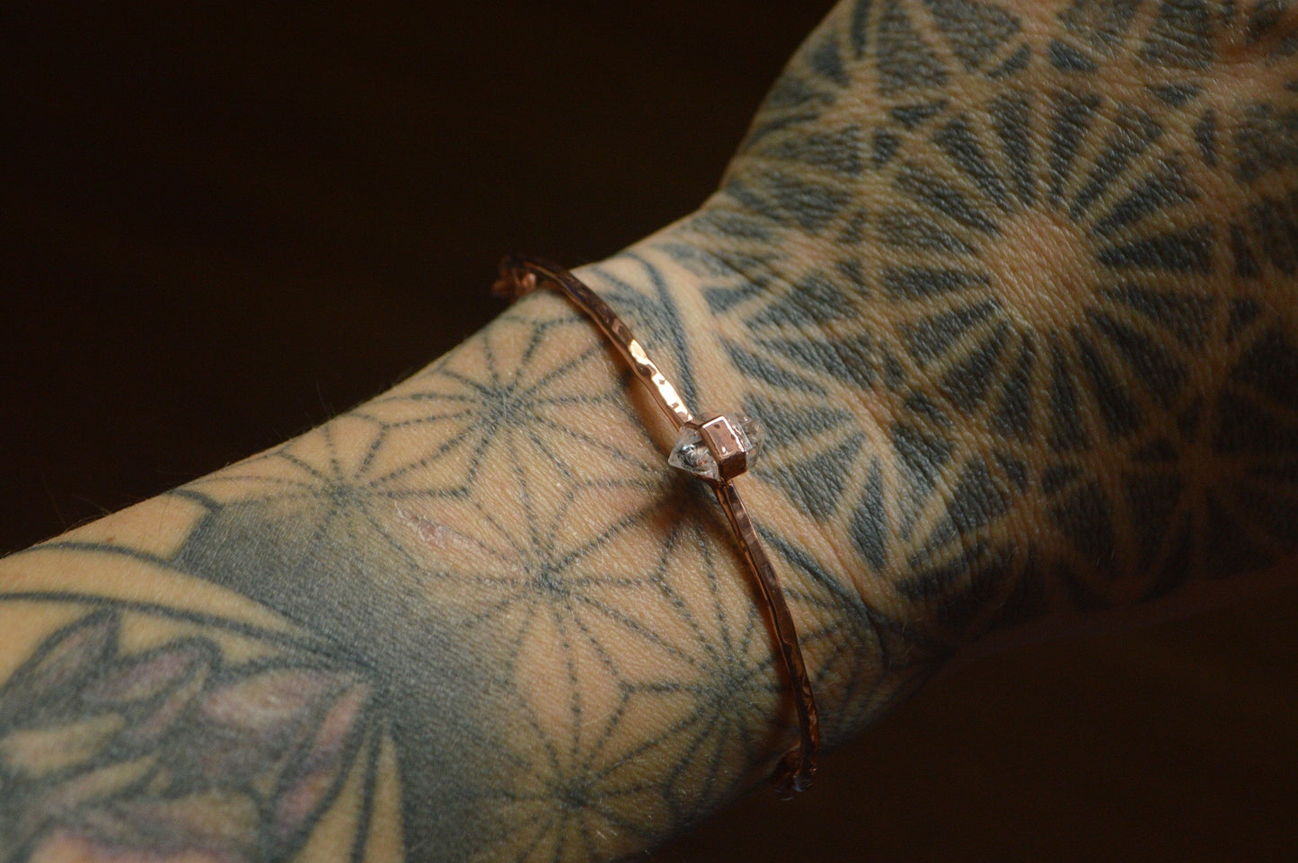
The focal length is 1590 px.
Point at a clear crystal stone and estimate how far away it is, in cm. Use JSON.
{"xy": [703, 457], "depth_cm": 16.3}
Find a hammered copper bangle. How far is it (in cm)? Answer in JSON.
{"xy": [706, 462], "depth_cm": 16.3}
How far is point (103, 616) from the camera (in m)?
0.15
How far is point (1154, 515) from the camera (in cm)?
17.1
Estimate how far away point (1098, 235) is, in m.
0.17
